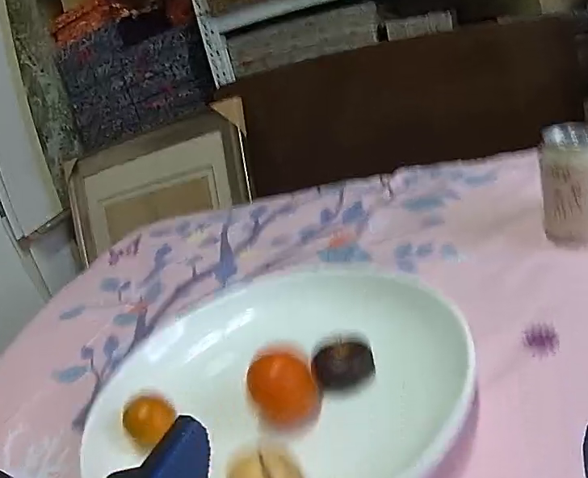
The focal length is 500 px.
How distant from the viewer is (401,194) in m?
0.562

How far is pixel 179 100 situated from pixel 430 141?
0.742 meters

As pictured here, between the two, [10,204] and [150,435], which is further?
[10,204]

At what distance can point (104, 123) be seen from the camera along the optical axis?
1528mm

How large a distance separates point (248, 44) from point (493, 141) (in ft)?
2.212

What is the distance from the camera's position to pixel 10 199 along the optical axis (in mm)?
1352

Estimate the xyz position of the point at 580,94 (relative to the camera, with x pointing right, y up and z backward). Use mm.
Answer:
(626, 346, -957)

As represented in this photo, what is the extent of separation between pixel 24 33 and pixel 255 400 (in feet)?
5.240

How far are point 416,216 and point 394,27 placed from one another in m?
0.798

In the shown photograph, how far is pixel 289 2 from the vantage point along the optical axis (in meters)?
1.133

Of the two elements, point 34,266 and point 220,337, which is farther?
point 34,266

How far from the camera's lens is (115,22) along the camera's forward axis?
1.409m

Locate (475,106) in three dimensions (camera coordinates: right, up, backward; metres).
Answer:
(0.400, 0.308, -1.053)

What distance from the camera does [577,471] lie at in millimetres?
193

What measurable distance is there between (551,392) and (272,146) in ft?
3.501

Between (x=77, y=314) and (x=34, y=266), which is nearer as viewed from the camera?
(x=77, y=314)

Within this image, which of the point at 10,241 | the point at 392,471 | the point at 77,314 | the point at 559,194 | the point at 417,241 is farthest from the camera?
the point at 10,241

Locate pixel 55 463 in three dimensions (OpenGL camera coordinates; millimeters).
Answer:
(-195, -164, -329)

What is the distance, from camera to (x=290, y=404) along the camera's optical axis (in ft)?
0.906

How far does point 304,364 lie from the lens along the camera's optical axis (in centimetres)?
28.7

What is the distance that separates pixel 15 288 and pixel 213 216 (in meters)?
0.997

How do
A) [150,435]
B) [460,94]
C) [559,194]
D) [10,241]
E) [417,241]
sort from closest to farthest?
1. [150,435]
2. [559,194]
3. [417,241]
4. [460,94]
5. [10,241]

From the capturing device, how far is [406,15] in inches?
44.82
